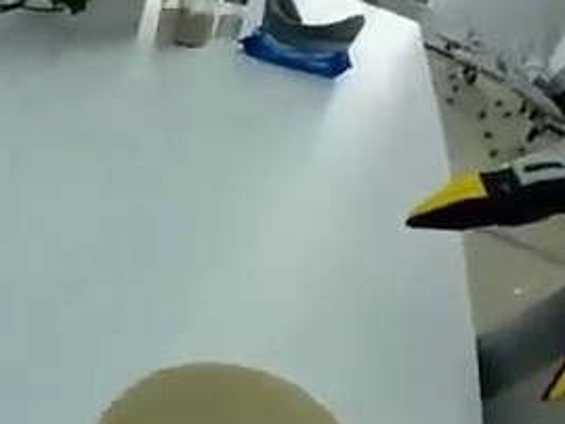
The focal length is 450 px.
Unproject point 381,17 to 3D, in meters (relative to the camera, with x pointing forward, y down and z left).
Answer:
(1.435, -0.692, -0.325)

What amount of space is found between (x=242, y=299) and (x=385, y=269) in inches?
4.90

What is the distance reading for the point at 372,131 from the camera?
56.7 centimetres

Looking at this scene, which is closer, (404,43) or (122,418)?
(122,418)

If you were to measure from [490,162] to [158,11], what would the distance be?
2.584 metres

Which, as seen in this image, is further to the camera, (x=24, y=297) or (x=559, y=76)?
(x=559, y=76)

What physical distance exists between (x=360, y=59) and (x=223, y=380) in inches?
32.77

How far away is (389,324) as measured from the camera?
299 mm

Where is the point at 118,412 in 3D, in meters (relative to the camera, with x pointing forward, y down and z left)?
(0.100, 0.049, 0.043)

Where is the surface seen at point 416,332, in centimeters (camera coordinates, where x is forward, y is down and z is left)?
(29.8, 8.5, -9.5)

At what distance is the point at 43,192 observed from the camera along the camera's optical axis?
0.322 meters

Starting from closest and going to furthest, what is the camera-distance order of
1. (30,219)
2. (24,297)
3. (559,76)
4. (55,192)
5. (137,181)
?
(24,297) → (30,219) → (55,192) → (137,181) → (559,76)

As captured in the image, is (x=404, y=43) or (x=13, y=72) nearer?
(x=13, y=72)

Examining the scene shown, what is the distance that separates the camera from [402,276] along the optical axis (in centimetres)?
34.5

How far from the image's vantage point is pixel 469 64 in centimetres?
361.5

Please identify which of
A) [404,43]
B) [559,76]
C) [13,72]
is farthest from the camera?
[559,76]

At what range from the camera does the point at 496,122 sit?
3.598 meters

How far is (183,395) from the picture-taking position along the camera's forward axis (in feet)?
0.357

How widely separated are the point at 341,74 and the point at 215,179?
16.78 inches

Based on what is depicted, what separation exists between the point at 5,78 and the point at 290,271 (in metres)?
0.448

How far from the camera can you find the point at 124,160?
15.00 inches

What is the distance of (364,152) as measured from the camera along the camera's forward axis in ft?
1.668

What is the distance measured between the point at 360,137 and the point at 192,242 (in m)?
0.294
